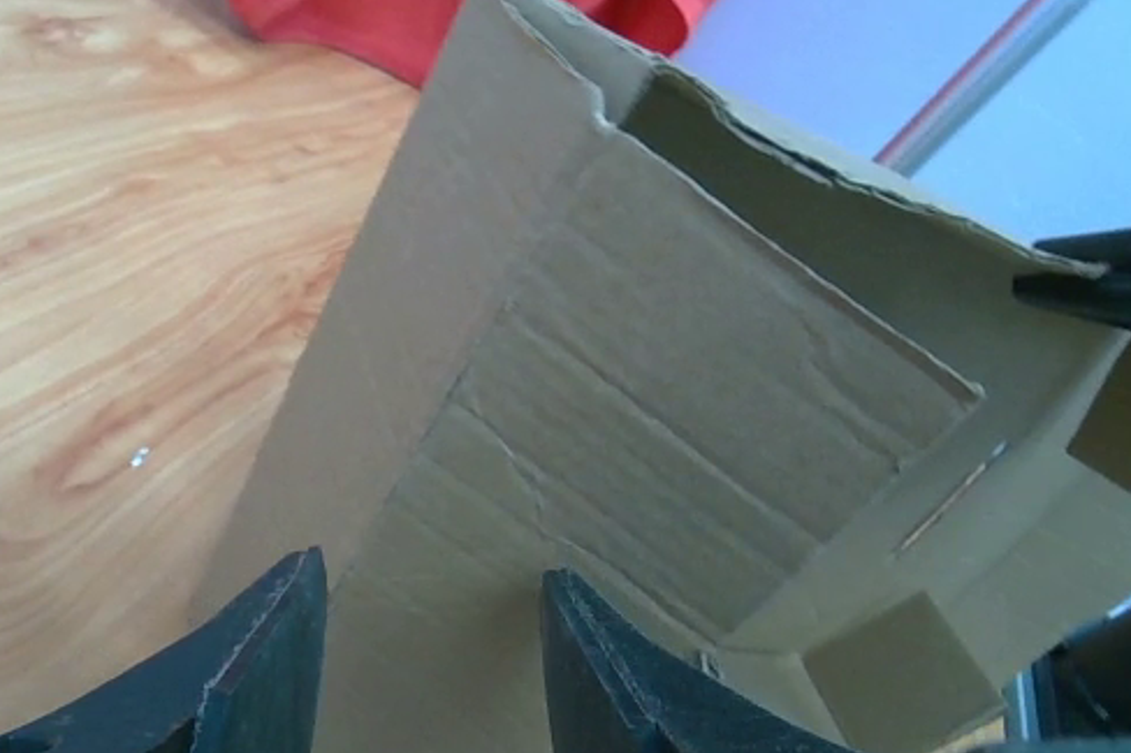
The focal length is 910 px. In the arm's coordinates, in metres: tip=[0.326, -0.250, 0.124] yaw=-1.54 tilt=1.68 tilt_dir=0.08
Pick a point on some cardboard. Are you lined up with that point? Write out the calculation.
Cardboard: pixel (647, 341)
Where the gripper would land, going straight down: (395, 621)
Error right in the image ≈ 0.010 m
Error up in the image ≈ 0.010 m
Image right, in the arm's axes = (cos(yaw), sin(yaw)) = (cos(-1.54), sin(-1.54)) = (0.031, -1.000)
Image up, in the arm's axes = (-sin(yaw), cos(yaw)) = (1.000, 0.031)
Move = error right × image right + error up × image up = 0.010 × (0.031, -1.000) + 0.010 × (1.000, 0.031) = (0.010, -0.010) m
New position = tip + move = (0.326, -0.250) + (0.010, -0.010) = (0.336, -0.260) m
Length of the move = √(0.010² + (-0.010)²) = 0.014 m
Lined up (within 0.02 m)? 0.014 < 0.02, so yes
